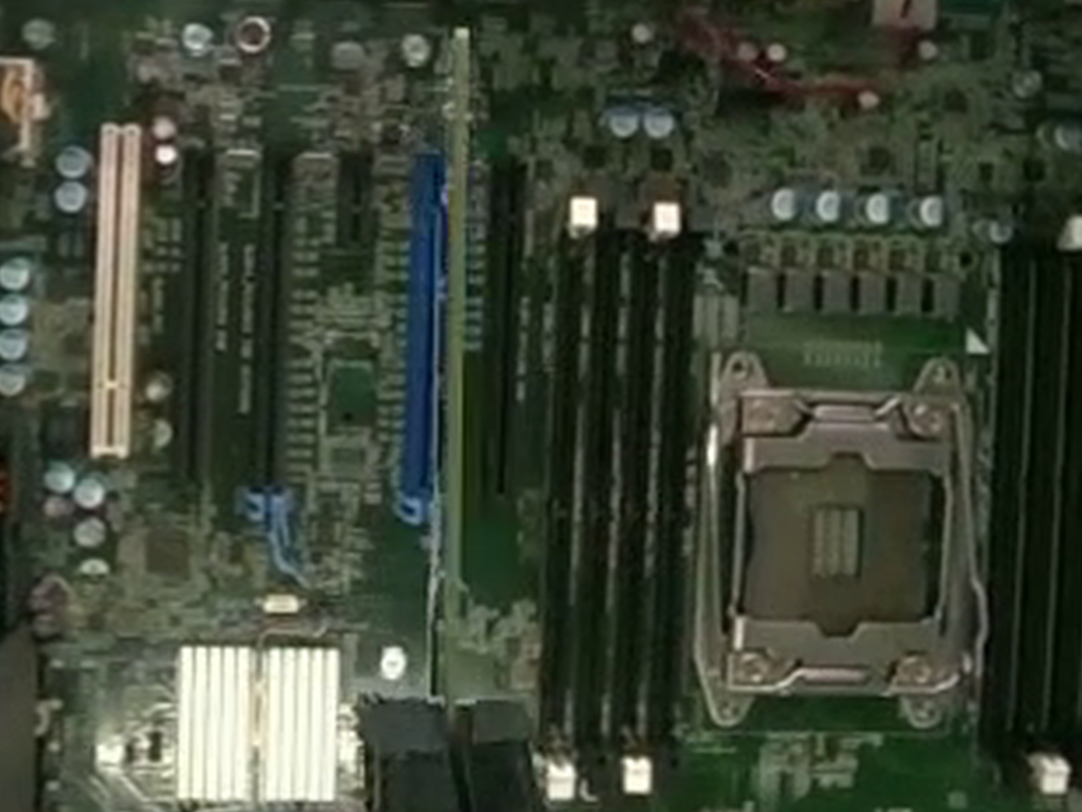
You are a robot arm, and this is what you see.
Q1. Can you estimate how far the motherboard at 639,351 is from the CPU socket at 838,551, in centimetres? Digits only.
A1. 7.8

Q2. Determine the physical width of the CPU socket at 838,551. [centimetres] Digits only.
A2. 7.4

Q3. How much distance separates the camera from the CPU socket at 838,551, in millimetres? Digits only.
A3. 378

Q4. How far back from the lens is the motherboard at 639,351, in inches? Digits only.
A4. 14.7

